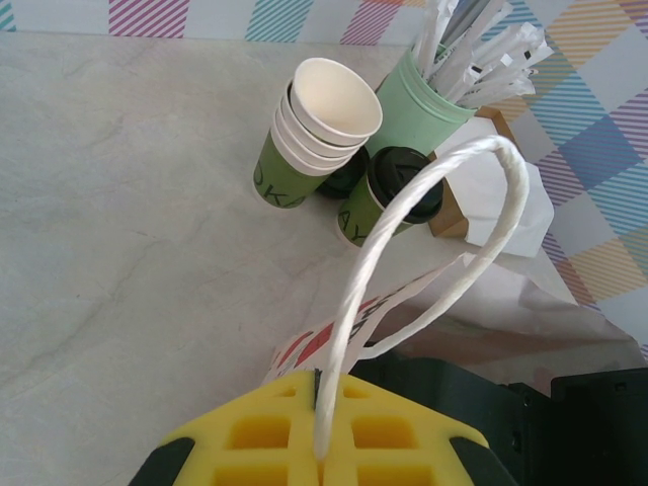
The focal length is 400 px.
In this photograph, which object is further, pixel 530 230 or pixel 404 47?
pixel 404 47

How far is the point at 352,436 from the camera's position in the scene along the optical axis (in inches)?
2.56

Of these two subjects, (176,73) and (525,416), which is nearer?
(525,416)

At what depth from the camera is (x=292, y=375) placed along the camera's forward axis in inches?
3.44

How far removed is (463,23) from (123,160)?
14.64 inches

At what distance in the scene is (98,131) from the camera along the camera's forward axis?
40.3 centimetres

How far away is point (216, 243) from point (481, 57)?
0.326m

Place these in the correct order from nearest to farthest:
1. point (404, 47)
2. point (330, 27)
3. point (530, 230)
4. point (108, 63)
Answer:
point (108, 63)
point (530, 230)
point (330, 27)
point (404, 47)

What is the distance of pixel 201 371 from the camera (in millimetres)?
351

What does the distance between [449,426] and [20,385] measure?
339mm

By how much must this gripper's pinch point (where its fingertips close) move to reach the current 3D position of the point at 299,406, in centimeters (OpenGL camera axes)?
(-0.4, 0.5, 1.9)

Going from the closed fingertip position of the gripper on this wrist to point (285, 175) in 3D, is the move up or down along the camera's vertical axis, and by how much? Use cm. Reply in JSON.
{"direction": "up", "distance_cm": 10.2}

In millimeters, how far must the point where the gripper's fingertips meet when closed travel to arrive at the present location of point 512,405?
108

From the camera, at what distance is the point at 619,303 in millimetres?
664

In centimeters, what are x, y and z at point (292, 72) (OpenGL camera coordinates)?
(-3.8, 24.9, -57.3)

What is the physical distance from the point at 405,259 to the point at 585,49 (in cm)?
45.8

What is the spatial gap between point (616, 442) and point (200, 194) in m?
0.385

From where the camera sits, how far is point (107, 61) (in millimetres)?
443

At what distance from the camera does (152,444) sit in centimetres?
31.1

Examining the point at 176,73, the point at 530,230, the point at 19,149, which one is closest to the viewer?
the point at 19,149

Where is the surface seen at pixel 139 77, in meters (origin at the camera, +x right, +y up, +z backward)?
(-0.205, 0.192, -0.453)

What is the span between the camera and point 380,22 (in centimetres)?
65.5

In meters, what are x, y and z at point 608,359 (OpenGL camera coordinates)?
(0.141, -0.056, -0.191)

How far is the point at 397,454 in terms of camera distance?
59mm

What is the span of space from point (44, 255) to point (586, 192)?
30.09 inches

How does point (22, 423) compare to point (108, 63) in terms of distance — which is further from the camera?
point (108, 63)

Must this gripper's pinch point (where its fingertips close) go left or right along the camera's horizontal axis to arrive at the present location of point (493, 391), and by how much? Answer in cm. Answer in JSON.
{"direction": "right", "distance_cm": 6.9}
